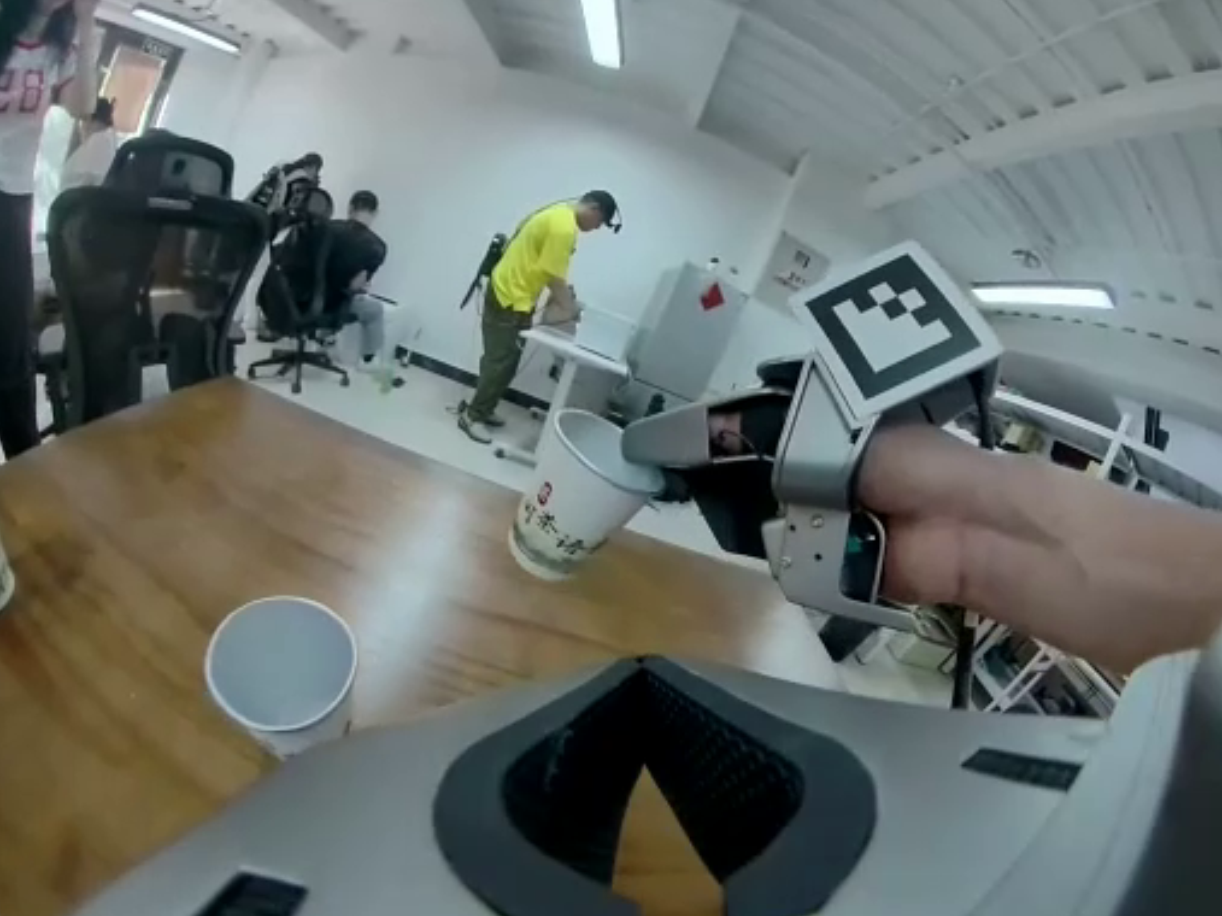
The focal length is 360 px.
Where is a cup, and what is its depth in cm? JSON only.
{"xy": [589, 490], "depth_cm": 18.4}
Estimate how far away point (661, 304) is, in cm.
234.2
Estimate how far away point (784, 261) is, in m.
2.542
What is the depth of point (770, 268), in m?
2.558
